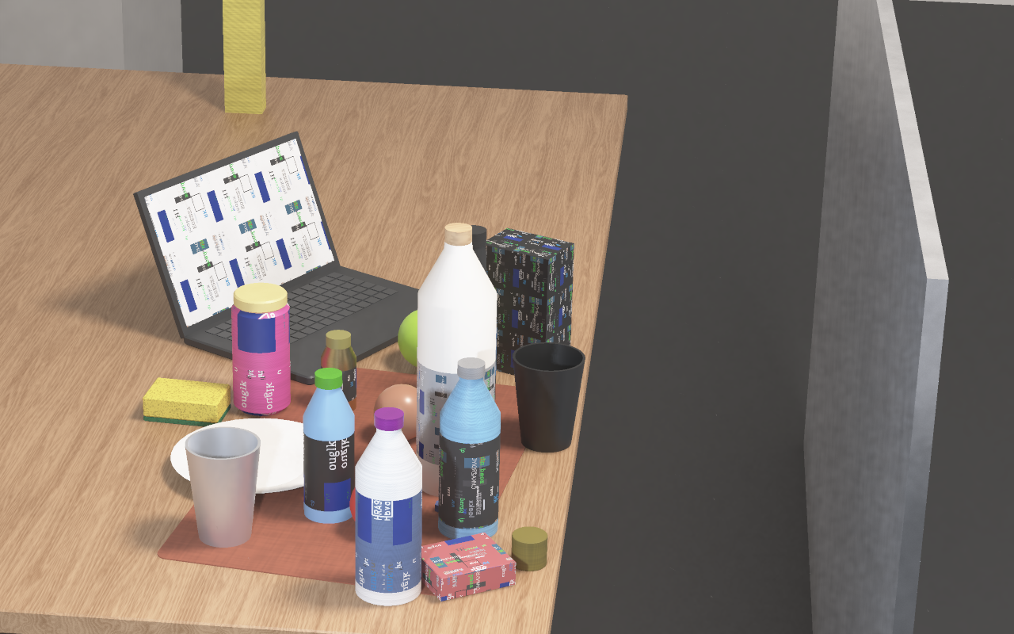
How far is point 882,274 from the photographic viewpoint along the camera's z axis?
280.0cm

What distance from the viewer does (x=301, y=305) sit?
127.62 inches

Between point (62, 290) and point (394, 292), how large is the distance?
45.0 cm

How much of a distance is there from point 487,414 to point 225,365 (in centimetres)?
57.5

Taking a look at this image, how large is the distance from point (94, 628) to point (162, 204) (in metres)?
0.780

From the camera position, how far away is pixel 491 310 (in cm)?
269.9

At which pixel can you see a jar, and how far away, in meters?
[261,349], 2.914 meters

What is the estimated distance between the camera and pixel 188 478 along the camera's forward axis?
9.043ft

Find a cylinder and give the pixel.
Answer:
(529, 548)

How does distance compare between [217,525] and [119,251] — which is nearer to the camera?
[217,525]

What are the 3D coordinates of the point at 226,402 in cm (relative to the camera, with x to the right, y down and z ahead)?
(-33.8, 10.3, 295.4)

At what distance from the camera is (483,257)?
9.543 ft

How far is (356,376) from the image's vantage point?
3069mm

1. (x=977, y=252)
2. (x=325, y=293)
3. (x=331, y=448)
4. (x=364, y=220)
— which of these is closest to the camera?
(x=331, y=448)

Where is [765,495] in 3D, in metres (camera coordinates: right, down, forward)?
(0.445, 0.307, 4.209)

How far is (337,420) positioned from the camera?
2.660 meters

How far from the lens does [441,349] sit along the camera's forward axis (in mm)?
2697

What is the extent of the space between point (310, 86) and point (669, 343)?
1017 millimetres

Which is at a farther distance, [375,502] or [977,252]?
[977,252]
